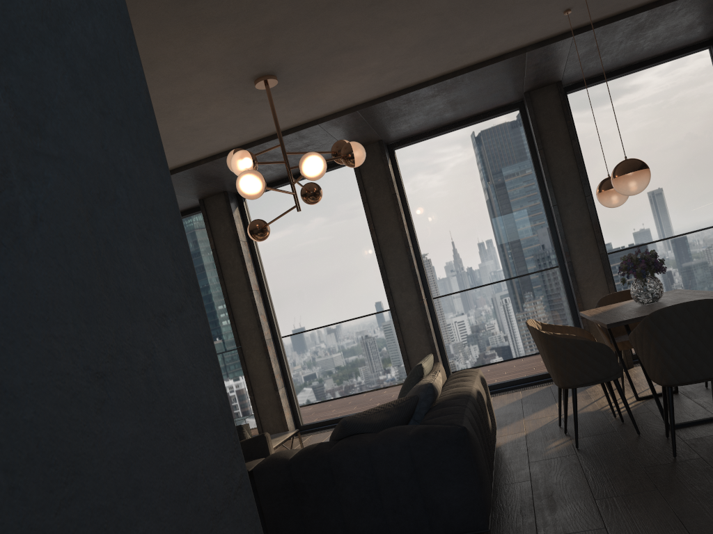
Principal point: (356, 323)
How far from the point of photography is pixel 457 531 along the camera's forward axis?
2.90m

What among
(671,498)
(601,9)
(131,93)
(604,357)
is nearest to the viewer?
(131,93)

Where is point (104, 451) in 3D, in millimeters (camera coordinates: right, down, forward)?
(-218, 111, 532)

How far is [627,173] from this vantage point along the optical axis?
154 inches

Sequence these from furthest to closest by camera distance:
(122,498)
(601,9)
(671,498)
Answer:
1. (601,9)
2. (671,498)
3. (122,498)

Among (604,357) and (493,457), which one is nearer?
(493,457)

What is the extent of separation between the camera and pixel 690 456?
11.0 ft

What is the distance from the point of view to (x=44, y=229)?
0.53 m

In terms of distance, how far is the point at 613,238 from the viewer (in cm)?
649

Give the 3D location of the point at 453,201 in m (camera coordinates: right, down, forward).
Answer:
(1.08, -1.36, 6.86)

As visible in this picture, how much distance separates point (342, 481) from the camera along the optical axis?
3.01m

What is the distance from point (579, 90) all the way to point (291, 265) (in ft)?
12.2

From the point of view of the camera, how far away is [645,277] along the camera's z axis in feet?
14.1

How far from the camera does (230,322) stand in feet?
23.9

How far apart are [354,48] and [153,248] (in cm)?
416

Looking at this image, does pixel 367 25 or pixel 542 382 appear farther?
pixel 542 382

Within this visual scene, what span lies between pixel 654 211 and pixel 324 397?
4.15 meters

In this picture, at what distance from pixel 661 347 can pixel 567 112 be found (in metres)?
3.71

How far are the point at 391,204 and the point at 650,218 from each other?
271 centimetres

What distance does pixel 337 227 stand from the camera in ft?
23.6

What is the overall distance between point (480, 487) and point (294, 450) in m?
0.99

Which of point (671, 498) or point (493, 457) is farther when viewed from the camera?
point (493, 457)

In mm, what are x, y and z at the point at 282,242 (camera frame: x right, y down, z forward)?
(-889, -972, 7371)
